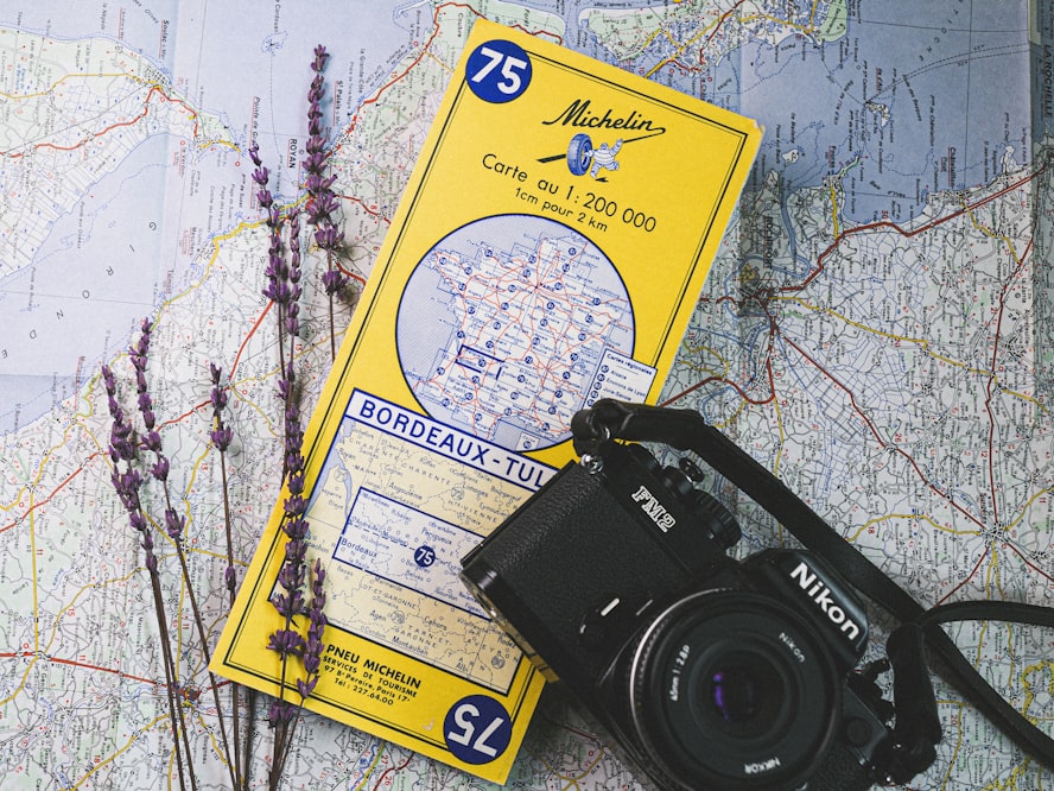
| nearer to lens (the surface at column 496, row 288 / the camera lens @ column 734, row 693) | camera lens @ column 734, row 693 |
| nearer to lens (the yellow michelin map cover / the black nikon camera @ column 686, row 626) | black nikon camera |
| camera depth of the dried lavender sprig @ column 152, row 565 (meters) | 0.426 |
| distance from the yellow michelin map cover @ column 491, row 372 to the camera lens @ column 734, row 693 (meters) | 0.147 |
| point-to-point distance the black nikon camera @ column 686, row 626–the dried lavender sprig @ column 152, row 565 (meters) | 0.192 |
